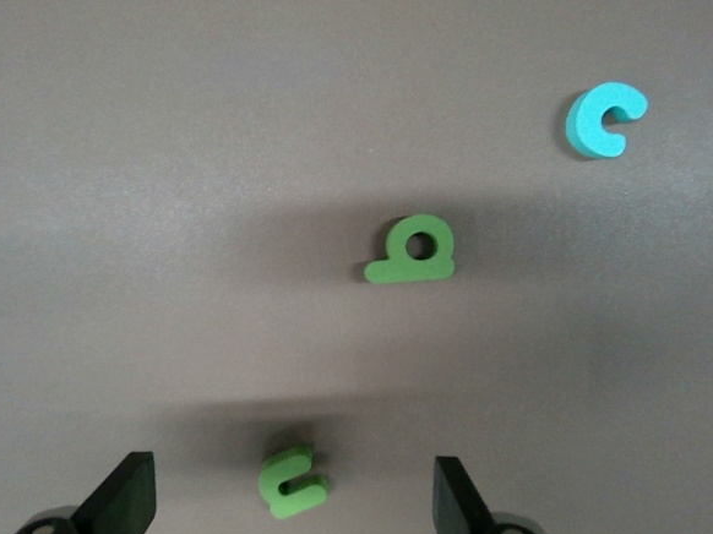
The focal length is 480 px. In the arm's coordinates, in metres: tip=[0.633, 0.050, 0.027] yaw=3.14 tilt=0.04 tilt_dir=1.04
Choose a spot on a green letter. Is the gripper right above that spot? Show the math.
Green letter: pixel (290, 480)
Where the gripper would land: (299, 449)
Offset right in the image ≈ -0.005 m
Offset up in the image ≈ -0.017 m
Image right, in the arm's axes = (cos(yaw), sin(yaw)) = (cos(3.14), sin(3.14)) = (-1.000, 0.002)
Image up, in the arm's axes = (-sin(yaw), cos(yaw)) = (-0.002, -1.000)
Move = offset right × image right + offset up × image up = -0.005 × (-1.000, 0.002) + (-0.017) × (-0.002, -1.000) = (0.005, 0.017) m
Target = tip + move = (0.633, 0.050) + (0.005, 0.017) = (0.638, 0.067) m
Length of the move = √(0.005² + 0.017²) = 0.018 m
Lined up (within 0.02 m)? 0.018 < 0.02, so yes
